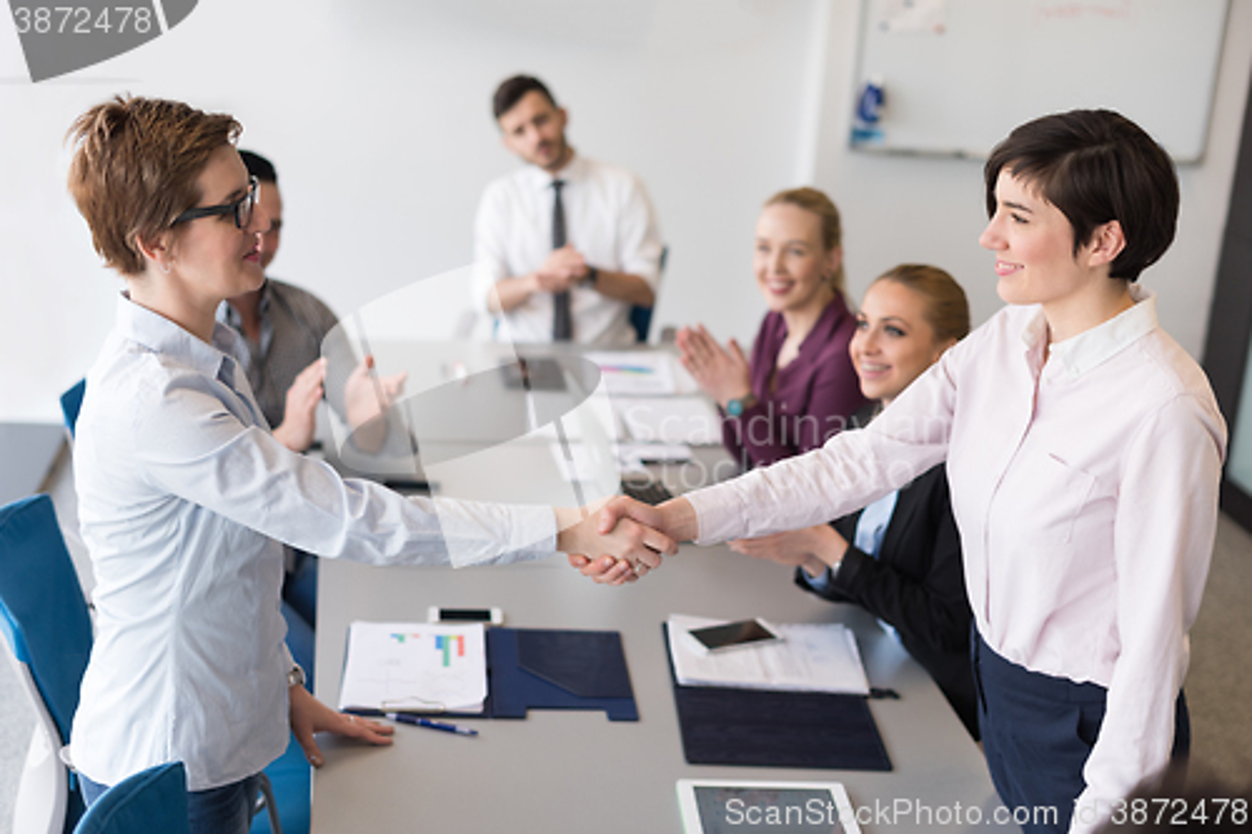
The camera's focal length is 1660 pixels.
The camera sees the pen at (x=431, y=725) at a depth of 8 feet.
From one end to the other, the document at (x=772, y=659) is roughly 1 foot.
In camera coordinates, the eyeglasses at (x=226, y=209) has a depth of 7 feet.
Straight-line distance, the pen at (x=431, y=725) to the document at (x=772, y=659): 2 feet.
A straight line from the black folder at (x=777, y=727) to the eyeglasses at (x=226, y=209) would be 3 feet long.
